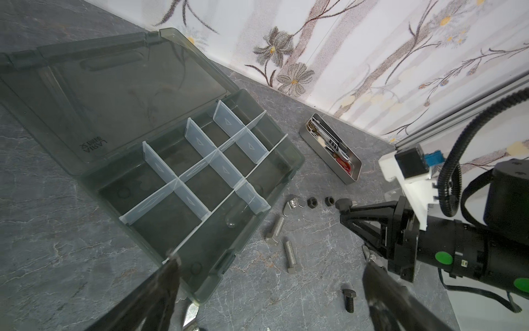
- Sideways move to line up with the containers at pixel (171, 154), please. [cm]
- left by 16.2 cm
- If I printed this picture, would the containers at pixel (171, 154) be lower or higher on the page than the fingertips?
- higher
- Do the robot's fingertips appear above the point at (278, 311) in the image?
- yes
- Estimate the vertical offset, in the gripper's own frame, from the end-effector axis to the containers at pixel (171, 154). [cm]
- down by 3.9 cm
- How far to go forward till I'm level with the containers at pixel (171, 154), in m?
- 0.222 m
